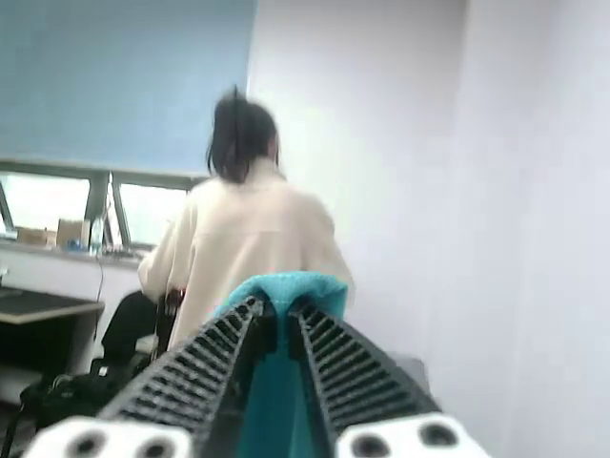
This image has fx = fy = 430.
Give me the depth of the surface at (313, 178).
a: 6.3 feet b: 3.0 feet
a: 6.3 feet
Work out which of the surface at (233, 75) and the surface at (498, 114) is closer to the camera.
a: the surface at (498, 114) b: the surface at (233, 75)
a: the surface at (498, 114)
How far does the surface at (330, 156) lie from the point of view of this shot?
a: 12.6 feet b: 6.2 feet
b: 6.2 feet
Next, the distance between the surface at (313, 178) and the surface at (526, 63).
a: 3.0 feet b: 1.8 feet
a: 3.0 feet
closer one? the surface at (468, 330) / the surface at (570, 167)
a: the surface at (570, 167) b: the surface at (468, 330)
a: the surface at (570, 167)
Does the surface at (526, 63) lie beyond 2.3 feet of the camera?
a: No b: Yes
b: Yes
